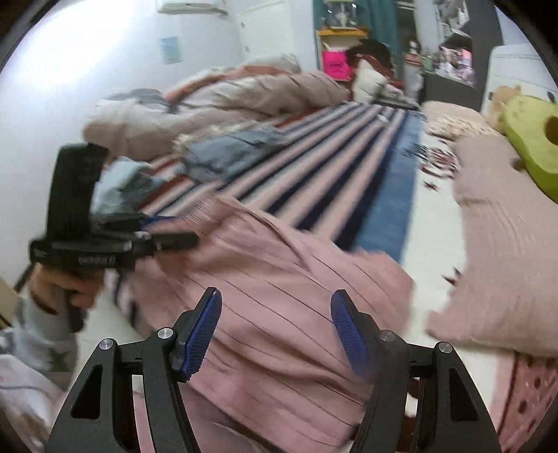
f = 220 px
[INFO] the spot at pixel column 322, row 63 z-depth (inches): 79.3
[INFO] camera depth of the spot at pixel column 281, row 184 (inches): 15.9
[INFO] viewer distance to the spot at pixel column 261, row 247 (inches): 7.3
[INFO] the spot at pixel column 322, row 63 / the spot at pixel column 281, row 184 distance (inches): 107.2
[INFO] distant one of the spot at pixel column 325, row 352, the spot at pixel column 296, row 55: spot at pixel column 296, row 55
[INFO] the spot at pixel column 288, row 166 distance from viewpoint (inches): 18.4
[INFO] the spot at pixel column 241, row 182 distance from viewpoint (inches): 17.1
